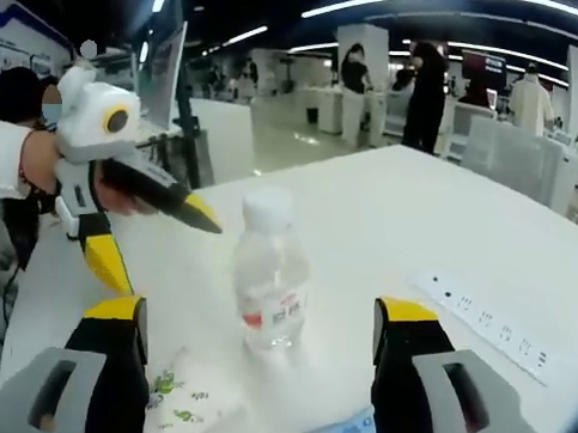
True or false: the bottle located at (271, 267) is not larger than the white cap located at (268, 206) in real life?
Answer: False.
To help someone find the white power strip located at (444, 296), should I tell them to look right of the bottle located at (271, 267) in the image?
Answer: Yes.
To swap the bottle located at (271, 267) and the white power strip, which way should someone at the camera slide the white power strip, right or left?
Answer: Left.
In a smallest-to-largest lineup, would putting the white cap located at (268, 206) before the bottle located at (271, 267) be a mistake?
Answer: No.
